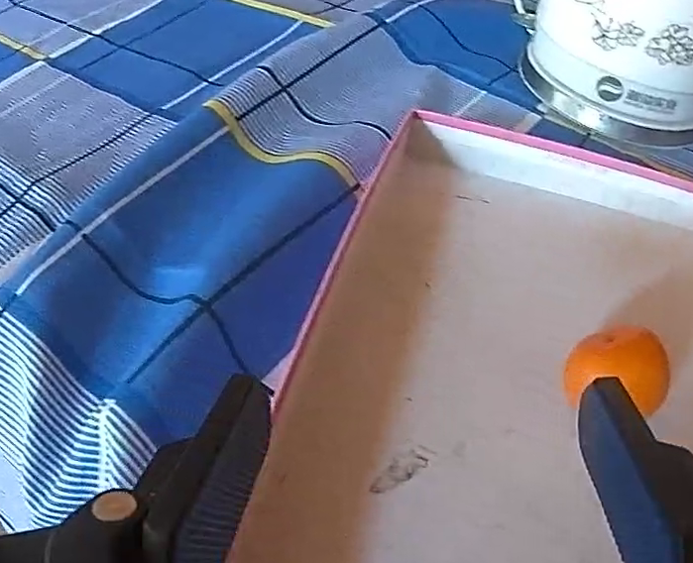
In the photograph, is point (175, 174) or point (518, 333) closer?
point (518, 333)

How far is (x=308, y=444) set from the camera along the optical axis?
211mm

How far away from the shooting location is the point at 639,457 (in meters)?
0.083

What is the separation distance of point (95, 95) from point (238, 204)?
6.50 inches

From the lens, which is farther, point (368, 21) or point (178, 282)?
point (368, 21)

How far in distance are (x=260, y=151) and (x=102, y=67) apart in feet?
0.539

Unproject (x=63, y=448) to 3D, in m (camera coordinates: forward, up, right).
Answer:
(0.206, -0.064, -0.107)

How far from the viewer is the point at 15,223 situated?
0.277 metres

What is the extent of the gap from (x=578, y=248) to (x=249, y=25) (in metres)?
0.302

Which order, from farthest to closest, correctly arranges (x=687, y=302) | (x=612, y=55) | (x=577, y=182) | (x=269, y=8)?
(x=269, y=8) > (x=612, y=55) > (x=577, y=182) > (x=687, y=302)

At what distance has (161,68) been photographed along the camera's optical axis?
38.9 centimetres

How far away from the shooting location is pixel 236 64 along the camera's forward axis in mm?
394

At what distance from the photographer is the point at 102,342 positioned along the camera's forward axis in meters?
0.235

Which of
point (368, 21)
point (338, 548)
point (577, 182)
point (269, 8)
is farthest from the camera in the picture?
point (269, 8)

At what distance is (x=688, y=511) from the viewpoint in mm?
71

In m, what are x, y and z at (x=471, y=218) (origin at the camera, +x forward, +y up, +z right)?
(0.298, 0.031, 0.062)

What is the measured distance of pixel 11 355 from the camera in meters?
0.220

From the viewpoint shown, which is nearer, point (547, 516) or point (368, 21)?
point (547, 516)

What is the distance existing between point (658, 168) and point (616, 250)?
9.7cm

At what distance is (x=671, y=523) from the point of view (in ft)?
0.226

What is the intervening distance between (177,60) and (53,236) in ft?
0.642

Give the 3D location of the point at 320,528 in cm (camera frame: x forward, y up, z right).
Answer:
(19.0, -8.2, -1.0)

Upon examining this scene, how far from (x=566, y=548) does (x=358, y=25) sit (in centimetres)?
35.1
